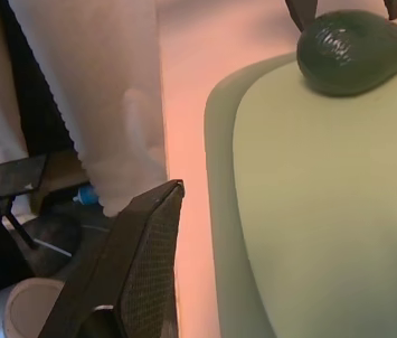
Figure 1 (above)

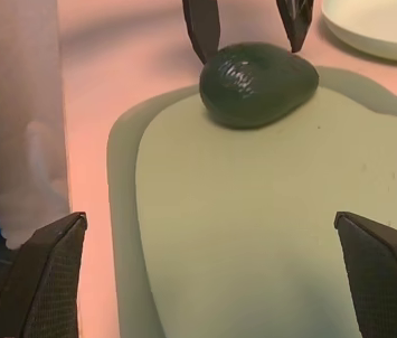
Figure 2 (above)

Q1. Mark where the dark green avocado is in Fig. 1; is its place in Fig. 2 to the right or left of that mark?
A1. Left

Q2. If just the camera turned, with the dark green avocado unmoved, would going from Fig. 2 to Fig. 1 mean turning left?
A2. Yes

